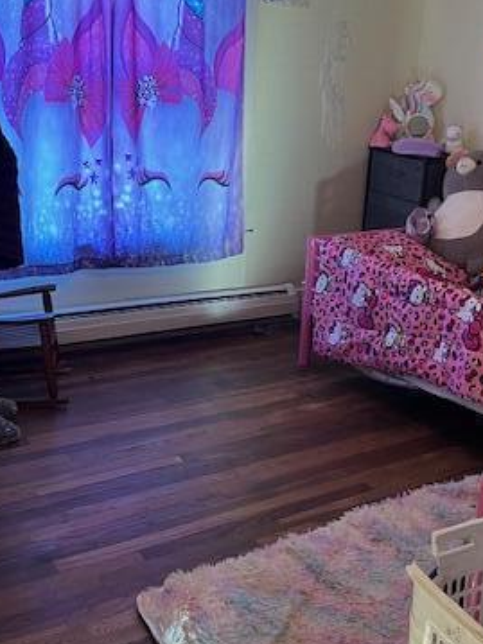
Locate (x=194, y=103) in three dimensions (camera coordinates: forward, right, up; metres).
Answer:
(4.05, -0.22, 1.03)

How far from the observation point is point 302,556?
105 inches

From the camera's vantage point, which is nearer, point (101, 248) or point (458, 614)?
point (458, 614)

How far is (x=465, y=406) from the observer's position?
11.2 ft

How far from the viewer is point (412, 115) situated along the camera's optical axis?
15.0ft

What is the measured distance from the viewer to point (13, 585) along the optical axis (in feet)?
8.32

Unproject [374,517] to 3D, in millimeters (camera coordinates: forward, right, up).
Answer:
(2882, 436, -636)

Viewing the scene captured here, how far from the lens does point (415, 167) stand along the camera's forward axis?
4.36 meters

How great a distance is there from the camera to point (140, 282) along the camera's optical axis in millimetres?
4302

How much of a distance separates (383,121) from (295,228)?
76cm

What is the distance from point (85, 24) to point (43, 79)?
302 mm

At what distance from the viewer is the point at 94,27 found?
372 cm

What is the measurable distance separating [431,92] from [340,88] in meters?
0.49

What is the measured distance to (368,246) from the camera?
381 cm

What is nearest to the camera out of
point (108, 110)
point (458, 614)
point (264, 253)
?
point (458, 614)

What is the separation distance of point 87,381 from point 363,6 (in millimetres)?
2378

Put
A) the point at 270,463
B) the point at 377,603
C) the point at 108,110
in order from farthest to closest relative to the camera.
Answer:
the point at 108,110, the point at 270,463, the point at 377,603

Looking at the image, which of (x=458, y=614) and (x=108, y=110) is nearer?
(x=458, y=614)

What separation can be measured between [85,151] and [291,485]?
1.76 metres

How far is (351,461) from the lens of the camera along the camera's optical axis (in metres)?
3.28

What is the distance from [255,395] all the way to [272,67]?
1676mm

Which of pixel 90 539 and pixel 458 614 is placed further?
pixel 90 539

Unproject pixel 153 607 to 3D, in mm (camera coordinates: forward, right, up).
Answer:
(2435, -233, -763)
